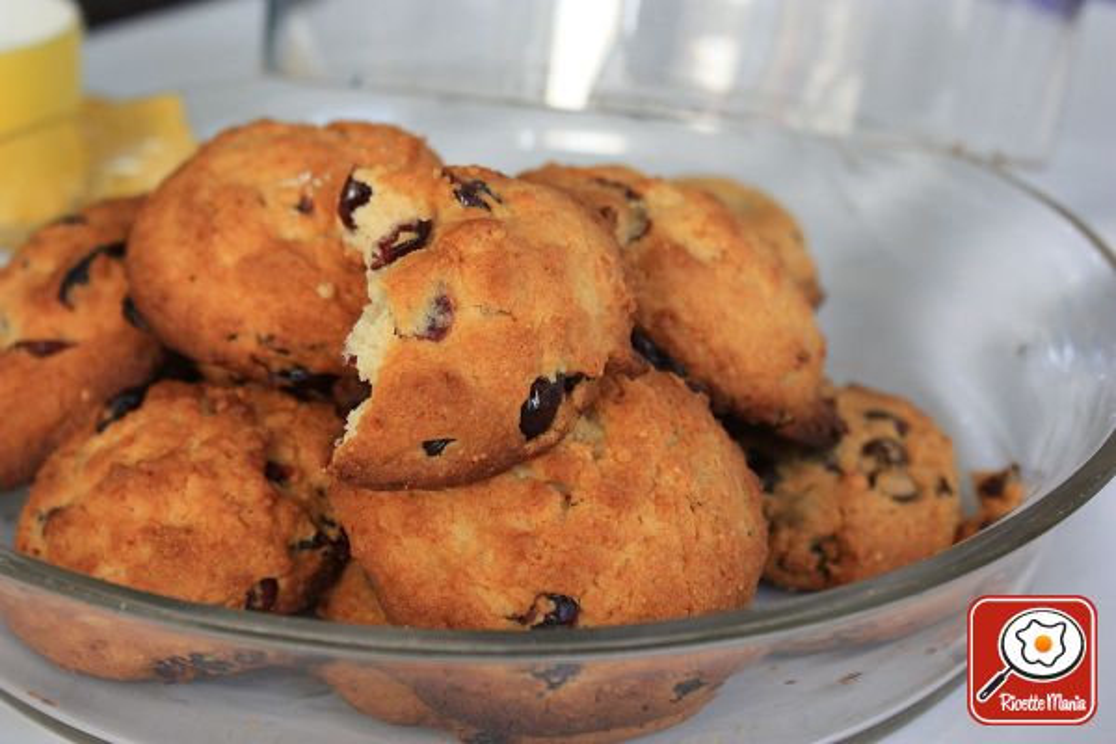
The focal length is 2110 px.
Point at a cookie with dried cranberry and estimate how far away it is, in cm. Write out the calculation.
Position in the image: (577, 525)
Edges: (365, 566), (756, 488)
Size in pixels = sqrt((756 - 365)**2 + (566 - 488)**2) = 399 px
True size ~ 6.3 cm
Depth = focal length * true size / size in pixels = 2110 * 6.3 / 399 = 33.3 cm
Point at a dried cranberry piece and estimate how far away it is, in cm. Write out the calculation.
Position in the image: (84, 270)
Edges: (58, 296), (121, 242)
Size in pixels = sqrt((121 - 58)**2 + (296 - 242)**2) = 83 px
True size ~ 1.6 cm
Depth = focal length * true size / size in pixels = 2110 * 1.6 / 83 = 40.7 cm
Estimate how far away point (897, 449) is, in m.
0.396
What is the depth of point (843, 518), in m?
0.384
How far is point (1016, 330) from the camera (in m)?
0.458
